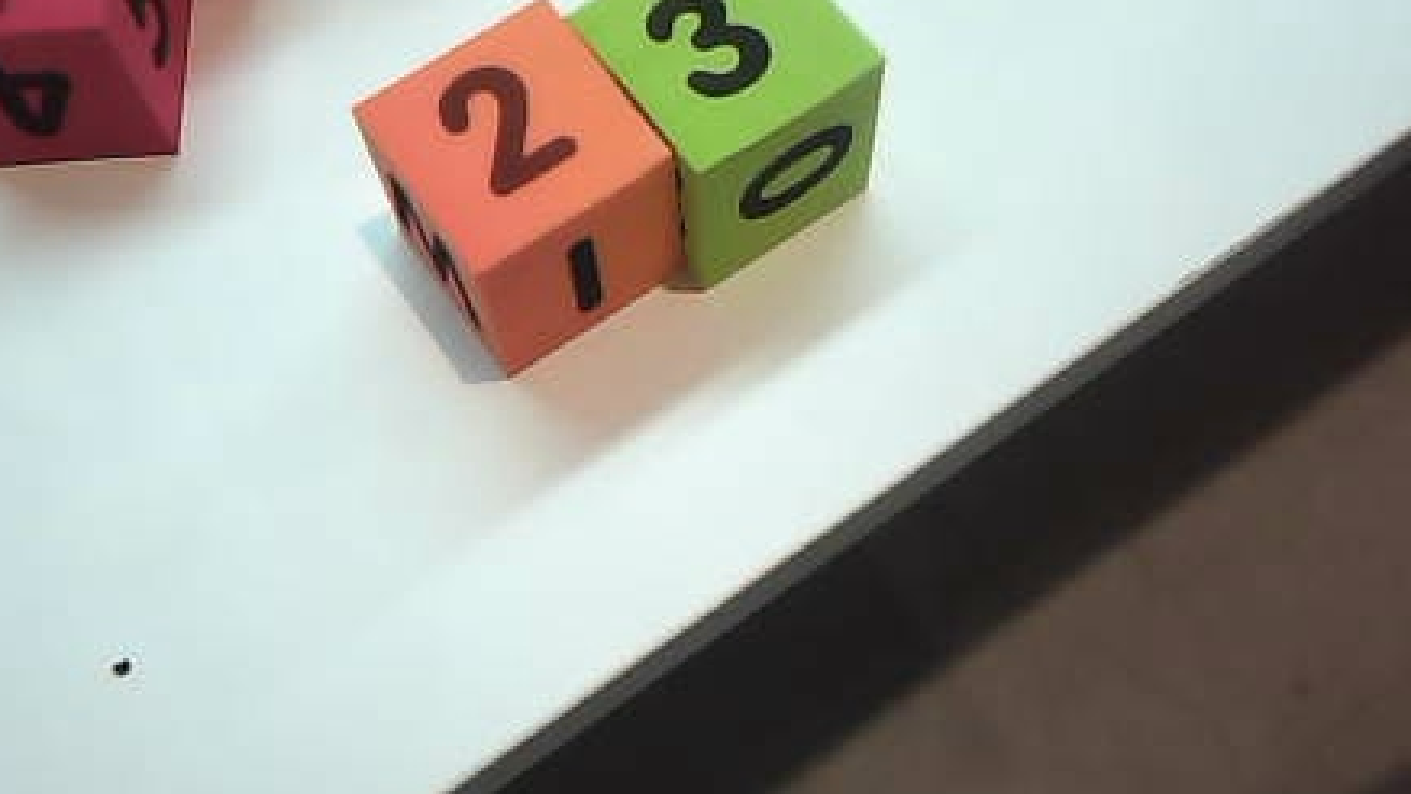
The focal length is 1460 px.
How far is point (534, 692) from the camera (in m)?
0.310
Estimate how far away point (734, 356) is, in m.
0.340
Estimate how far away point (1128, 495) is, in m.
1.114
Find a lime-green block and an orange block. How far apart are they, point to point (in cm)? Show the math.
Lime-green block: at (724, 40), depth ≈ 31.6 cm
Orange block: at (524, 169), depth ≈ 30.4 cm
Difference in the image plane ≈ 5.1 cm
Depth difference = 31.6 - 30.4 = 1.2 cm
Distance = √(difference in the image plane² + depth difference²) = √(5.1² + 1.2²) = 5.2 cm
